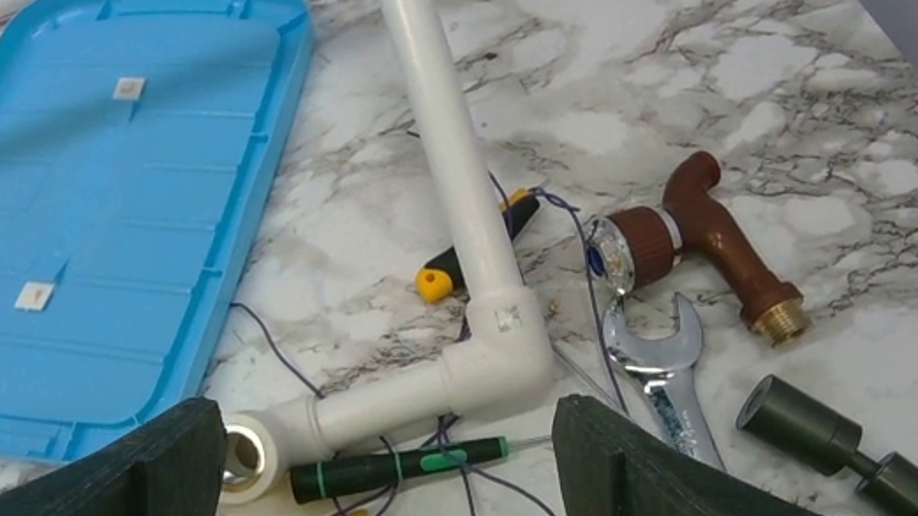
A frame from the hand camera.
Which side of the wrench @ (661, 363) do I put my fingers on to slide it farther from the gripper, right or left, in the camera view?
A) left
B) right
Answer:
A) left
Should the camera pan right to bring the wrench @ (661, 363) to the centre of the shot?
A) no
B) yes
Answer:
B) yes
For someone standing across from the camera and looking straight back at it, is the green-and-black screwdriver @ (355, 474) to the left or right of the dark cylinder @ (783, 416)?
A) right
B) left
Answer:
A) right
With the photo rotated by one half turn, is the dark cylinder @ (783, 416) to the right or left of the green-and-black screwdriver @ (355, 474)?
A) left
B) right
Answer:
A) left
